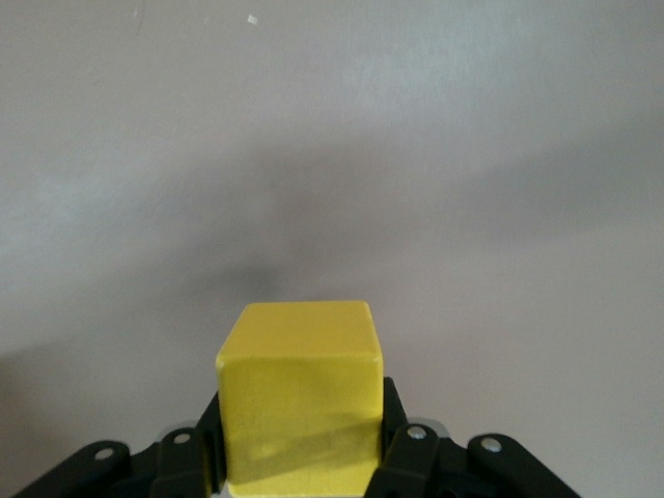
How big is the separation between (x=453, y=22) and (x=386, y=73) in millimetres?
50

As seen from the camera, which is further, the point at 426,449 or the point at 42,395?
the point at 42,395

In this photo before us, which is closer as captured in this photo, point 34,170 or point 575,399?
point 34,170

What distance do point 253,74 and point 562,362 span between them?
31.7 centimetres

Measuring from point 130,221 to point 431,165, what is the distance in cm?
22.5

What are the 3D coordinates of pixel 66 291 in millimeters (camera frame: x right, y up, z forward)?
(-217, -33, 323)

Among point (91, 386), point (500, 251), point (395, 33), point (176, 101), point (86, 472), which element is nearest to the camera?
point (86, 472)

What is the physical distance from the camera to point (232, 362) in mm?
118

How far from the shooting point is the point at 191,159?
0.28m

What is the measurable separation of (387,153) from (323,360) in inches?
7.46

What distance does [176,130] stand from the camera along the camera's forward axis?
277 millimetres

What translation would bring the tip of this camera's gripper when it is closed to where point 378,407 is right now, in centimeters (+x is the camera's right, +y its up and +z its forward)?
(2.4, 1.2, -4.3)

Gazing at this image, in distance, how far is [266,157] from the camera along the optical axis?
280mm

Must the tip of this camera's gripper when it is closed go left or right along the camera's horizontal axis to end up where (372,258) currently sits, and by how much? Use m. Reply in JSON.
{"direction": "right", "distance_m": 0.039}

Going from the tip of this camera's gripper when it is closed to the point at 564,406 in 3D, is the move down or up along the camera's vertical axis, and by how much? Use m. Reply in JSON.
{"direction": "down", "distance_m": 0.070}

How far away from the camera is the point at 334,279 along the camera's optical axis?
0.31 metres

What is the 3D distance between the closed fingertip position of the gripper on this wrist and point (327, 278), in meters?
0.15

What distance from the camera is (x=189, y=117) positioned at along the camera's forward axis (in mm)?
274

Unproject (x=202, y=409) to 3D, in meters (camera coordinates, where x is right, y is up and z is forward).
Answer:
(-0.116, -0.140, 0.352)

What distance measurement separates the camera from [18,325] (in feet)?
1.10

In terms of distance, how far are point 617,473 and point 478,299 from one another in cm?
21.6

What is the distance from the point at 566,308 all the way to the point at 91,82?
378 mm

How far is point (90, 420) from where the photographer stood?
0.36 metres

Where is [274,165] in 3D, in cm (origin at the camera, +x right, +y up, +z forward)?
(-4.2, 6.0, 28.1)

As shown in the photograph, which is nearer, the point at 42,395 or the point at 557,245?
the point at 557,245

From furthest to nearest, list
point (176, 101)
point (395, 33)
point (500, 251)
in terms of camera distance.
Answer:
point (500, 251)
point (176, 101)
point (395, 33)

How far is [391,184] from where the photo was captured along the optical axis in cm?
28.1
